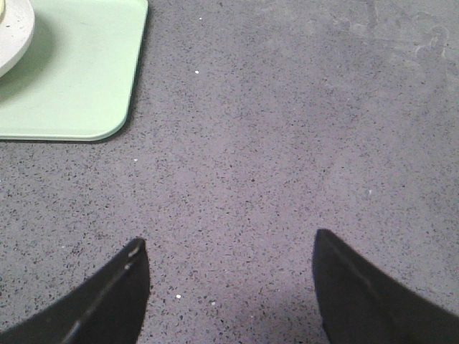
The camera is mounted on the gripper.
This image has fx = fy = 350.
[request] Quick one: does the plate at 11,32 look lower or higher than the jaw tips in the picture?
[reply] Higher.
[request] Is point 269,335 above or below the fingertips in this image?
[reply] Below.
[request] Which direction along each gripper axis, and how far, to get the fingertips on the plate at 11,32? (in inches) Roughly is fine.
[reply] Left 10 inches; up 3 inches; forward 13 inches.
